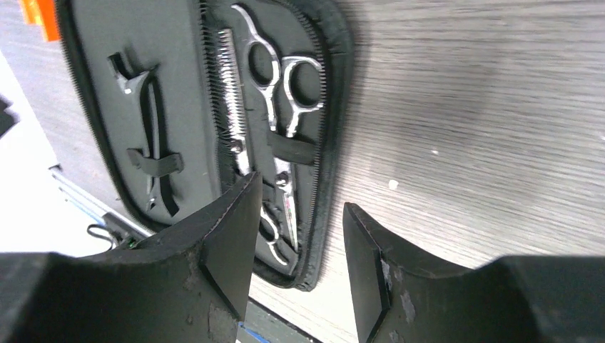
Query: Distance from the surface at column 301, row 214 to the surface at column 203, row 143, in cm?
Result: 9 cm
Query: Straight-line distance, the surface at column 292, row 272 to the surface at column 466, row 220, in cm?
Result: 14 cm
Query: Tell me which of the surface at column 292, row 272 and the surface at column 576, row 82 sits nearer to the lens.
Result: the surface at column 576, row 82
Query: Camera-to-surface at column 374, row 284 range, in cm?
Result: 8 cm
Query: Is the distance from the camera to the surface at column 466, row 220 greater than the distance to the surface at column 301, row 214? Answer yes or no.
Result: no
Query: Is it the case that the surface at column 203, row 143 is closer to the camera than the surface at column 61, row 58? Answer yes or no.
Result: yes
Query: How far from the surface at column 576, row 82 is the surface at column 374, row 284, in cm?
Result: 10 cm
